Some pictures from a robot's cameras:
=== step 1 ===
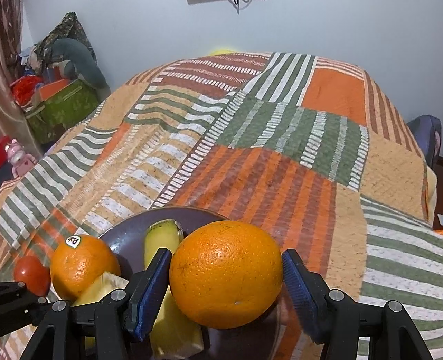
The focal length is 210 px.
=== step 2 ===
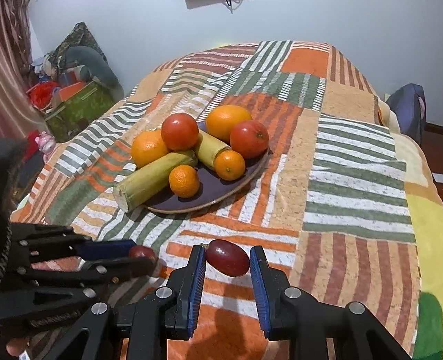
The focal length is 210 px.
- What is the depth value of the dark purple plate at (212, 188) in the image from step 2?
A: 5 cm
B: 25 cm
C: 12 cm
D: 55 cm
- B
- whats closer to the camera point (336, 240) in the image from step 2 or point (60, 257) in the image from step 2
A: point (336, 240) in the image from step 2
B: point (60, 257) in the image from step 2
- B
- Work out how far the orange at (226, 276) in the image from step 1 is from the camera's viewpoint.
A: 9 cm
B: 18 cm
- A
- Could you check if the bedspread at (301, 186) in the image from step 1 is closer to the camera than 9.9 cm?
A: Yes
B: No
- B
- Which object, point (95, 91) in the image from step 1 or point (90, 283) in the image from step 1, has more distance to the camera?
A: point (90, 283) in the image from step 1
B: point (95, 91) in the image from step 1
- B
